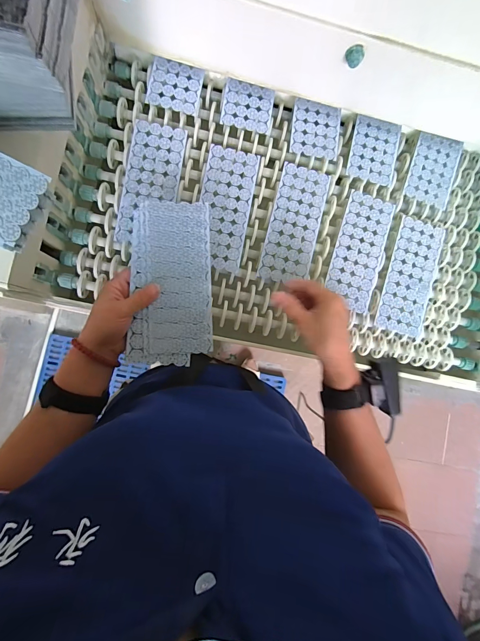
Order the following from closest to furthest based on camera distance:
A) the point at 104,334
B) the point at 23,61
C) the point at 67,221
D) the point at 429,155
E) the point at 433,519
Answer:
the point at 23,61 < the point at 104,334 < the point at 67,221 < the point at 429,155 < the point at 433,519

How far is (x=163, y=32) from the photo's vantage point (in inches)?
18.73

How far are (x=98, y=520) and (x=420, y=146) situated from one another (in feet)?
2.24

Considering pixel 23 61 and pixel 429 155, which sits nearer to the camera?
pixel 23 61

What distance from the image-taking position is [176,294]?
41.5cm

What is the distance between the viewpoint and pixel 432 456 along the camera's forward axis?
156.4 cm

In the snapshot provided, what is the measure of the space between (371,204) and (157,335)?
1.343 feet

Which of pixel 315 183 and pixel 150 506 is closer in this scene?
pixel 150 506

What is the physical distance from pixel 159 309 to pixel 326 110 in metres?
0.44

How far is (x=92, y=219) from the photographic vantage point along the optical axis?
50.4 cm

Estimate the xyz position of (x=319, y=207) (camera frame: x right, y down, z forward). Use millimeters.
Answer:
(131, -184, 524)

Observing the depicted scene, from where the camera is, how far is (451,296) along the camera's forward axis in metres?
0.55

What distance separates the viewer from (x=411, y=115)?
600 millimetres

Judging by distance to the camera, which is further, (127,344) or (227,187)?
(227,187)

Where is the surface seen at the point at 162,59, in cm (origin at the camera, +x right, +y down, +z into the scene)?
(-12.4, -41.4, 51.0)

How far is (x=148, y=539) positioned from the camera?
0.20m

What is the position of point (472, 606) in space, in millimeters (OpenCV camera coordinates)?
(1125, 1378, 1551)

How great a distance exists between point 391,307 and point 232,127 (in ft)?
1.30

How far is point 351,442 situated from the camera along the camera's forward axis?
0.41m

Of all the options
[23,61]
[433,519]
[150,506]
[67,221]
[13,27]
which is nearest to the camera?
[150,506]

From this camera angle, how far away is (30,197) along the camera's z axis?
325mm

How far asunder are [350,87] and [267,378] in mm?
1153

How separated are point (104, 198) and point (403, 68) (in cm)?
56.2
